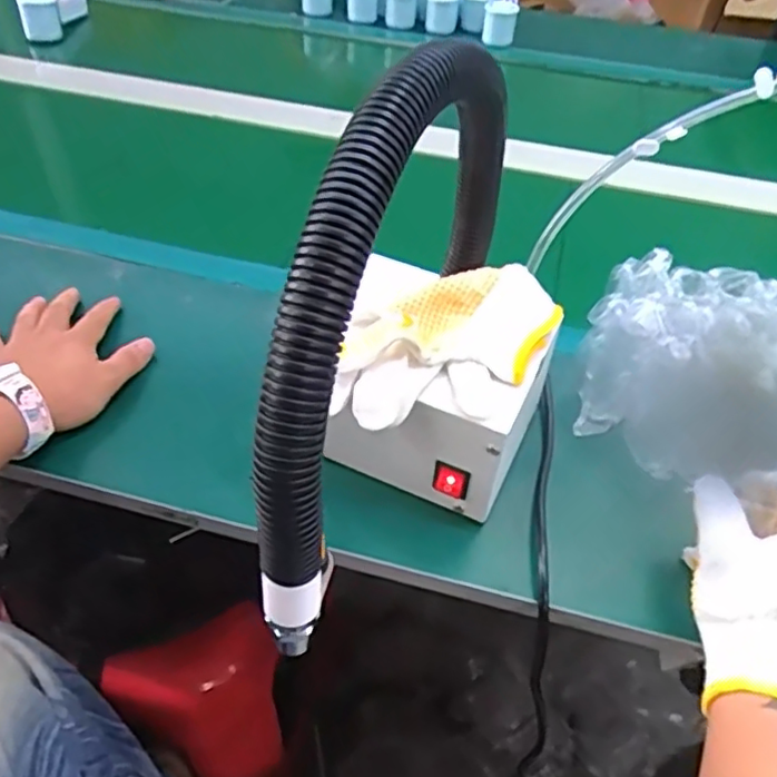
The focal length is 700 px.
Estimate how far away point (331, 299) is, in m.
0.336
